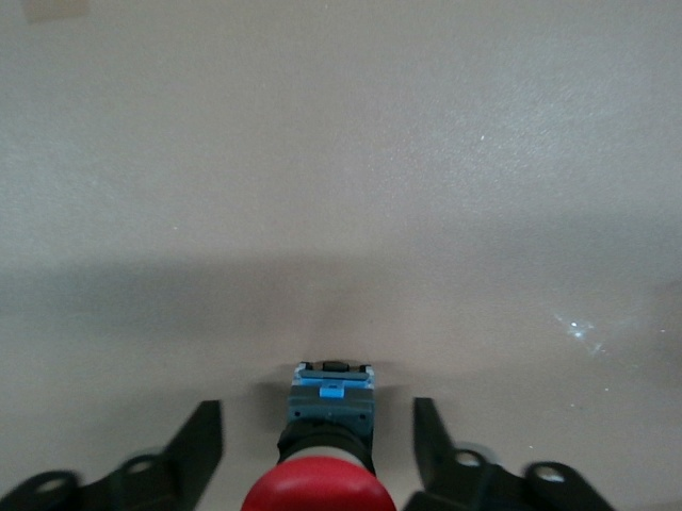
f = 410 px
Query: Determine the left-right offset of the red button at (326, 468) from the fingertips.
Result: 0.6 cm to the right
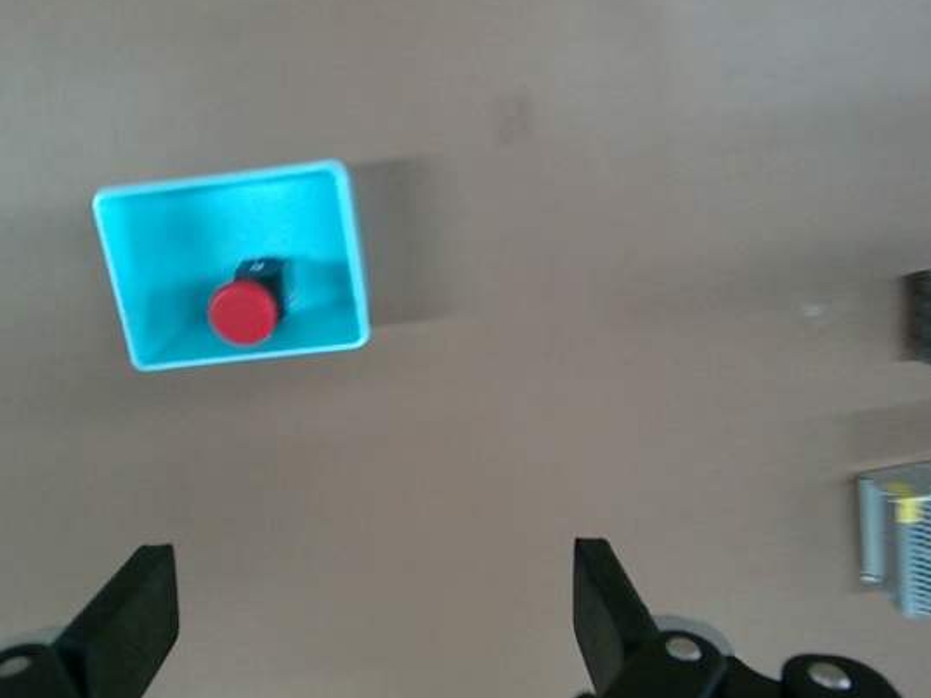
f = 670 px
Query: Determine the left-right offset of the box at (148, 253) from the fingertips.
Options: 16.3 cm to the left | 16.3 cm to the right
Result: 16.3 cm to the left
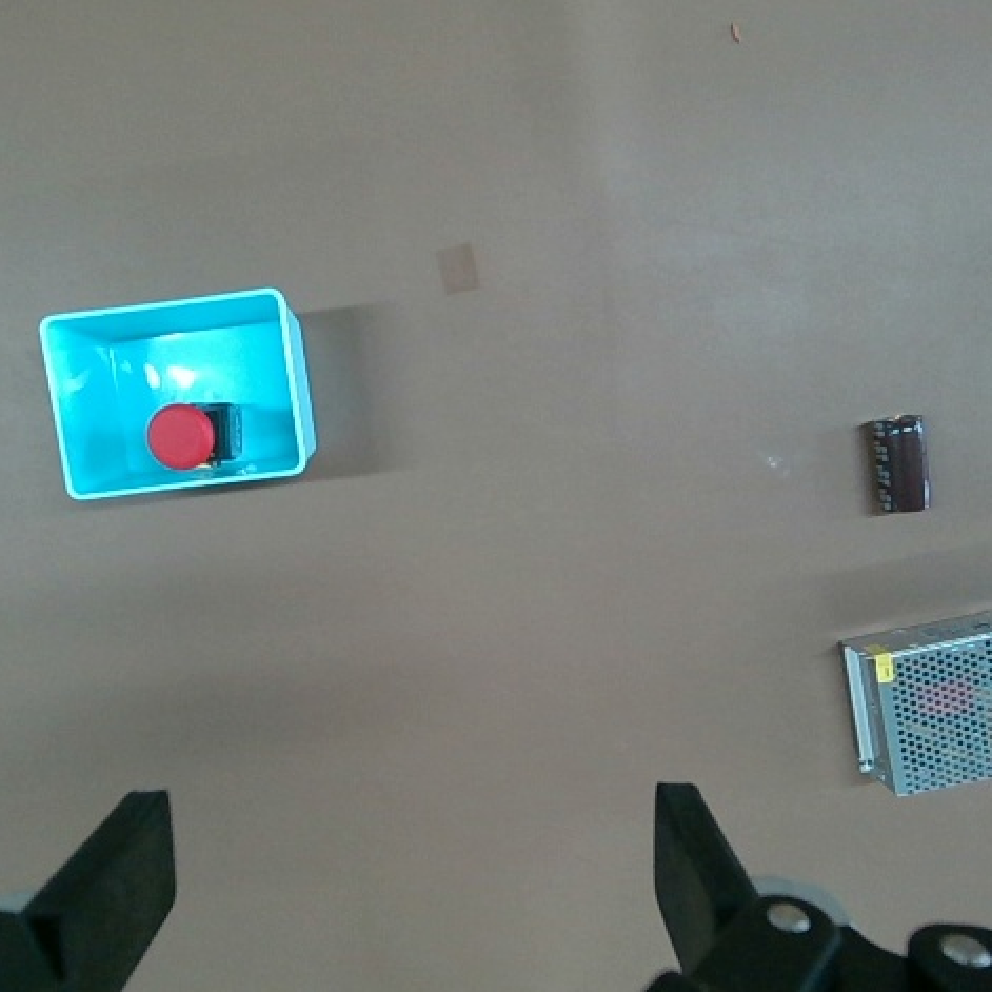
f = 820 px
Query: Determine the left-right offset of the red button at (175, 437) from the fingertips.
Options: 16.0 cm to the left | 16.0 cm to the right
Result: 16.0 cm to the left
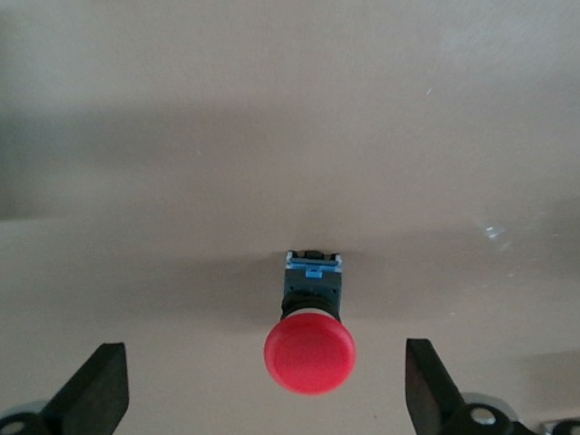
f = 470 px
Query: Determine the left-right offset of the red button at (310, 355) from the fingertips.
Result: 1.5 cm to the right
